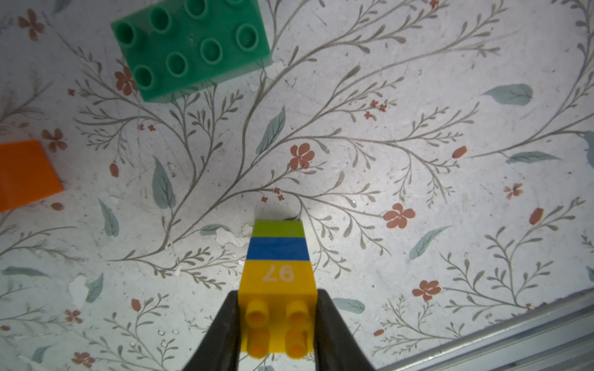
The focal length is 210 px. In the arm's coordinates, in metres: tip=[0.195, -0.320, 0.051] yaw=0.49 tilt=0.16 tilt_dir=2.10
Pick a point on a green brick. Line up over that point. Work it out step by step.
Green brick: at (188, 43)
Spot straight below the gripper: (283, 301)
Error right in the image ≈ -0.038 m
Error up in the image ≈ 0.102 m
Image right, in the arm's axes = (cos(yaw), sin(yaw)) = (cos(0.49), sin(0.49)) = (0.882, 0.471)
Image up, in the arm's axes = (-sin(yaw), cos(yaw)) = (-0.471, 0.882)
Move = error right × image right + error up × image up = -0.038 × (0.882, 0.471) + 0.102 × (-0.471, 0.882) = (-0.082, 0.072) m
Target = tip + move = (0.195, -0.320) + (-0.082, 0.072) = (0.113, -0.248) m
Distance to move = √((-0.082)² + 0.072²) = 0.109 m
Lined up to begin with (within 0.02 m)? 0.109 ≥ 0.02, so no
